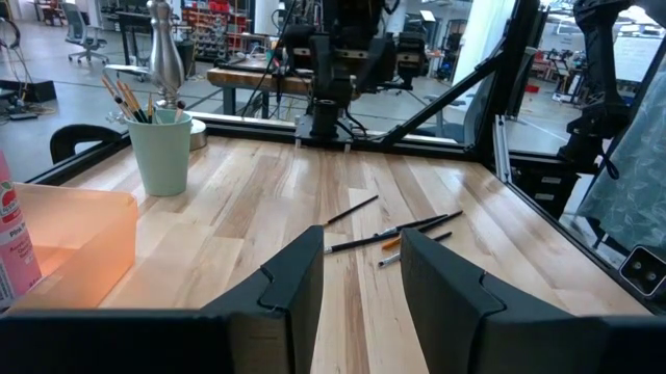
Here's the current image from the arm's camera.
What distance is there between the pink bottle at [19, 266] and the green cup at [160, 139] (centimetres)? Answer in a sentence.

My estimate is 21.6 centimetres.

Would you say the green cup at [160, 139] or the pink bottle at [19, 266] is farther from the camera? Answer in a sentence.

The green cup is deeper.

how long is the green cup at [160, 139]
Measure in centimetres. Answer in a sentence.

It comes to about 12.3 centimetres.

